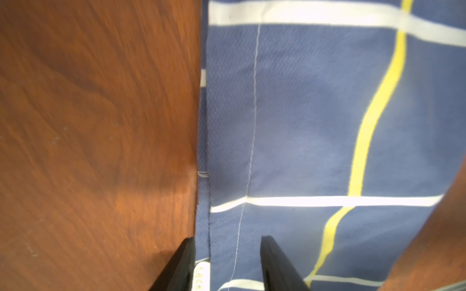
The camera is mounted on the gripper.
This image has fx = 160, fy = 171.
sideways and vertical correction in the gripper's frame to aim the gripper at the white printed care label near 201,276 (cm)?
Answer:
left by 2.8 and down by 8.7
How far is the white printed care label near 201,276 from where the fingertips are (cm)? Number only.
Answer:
9.4
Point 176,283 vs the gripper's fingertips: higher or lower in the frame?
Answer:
lower
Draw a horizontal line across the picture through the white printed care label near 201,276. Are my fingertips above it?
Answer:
yes
